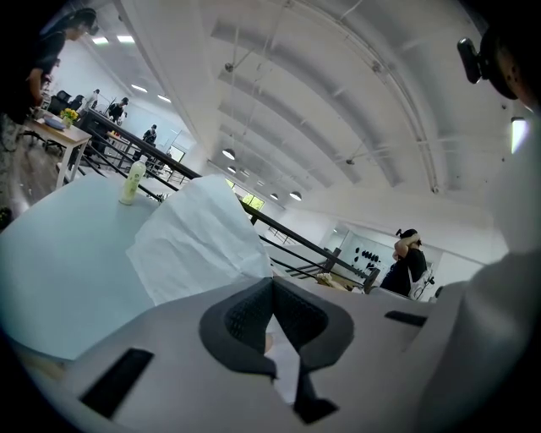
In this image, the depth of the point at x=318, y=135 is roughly 3.35 m.
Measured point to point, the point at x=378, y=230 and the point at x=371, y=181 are 1.76 m apart.
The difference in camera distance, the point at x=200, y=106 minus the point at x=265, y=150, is -2.36 m.
